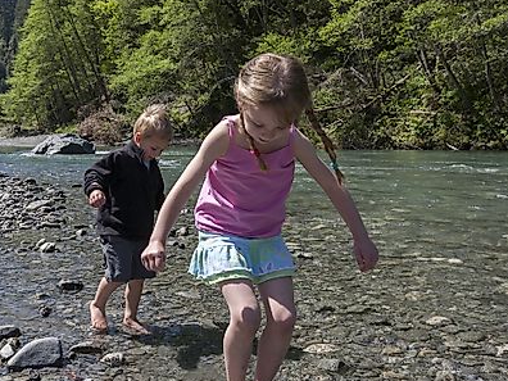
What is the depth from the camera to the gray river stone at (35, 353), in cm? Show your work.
Opposite edges: (8, 360), (64, 352)
True span parallel to the image plane: about 36.2 cm
Apparent span = sqrt((64 - 8)^2 + (360 - 352)^2) = 57 px
Focal length: about 560 px
Distance from the camera = focal length * true span / apparent span = 560 * 36.2 / 57 = 355.6 cm
